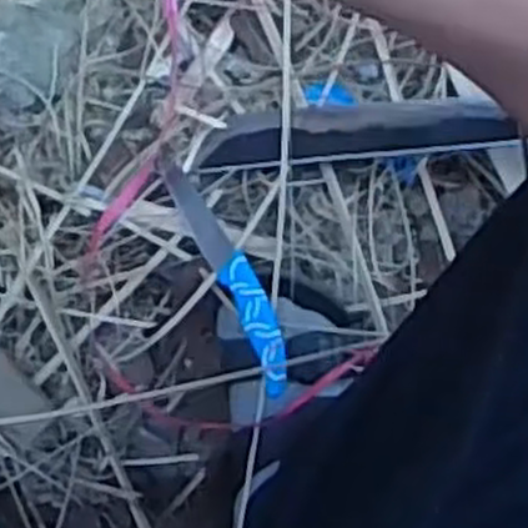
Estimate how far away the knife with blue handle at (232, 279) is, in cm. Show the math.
Edges: (175, 165), (284, 389)
Physical size: about 16.6 cm
Size in pixels = sqrt((284 - 175)^2 + (389 - 165)^2) = 249 px
Focal length: about 990 px
Depth = focal length * physical size / size in pixels = 990 * 16.6 / 249 = 66.0 cm
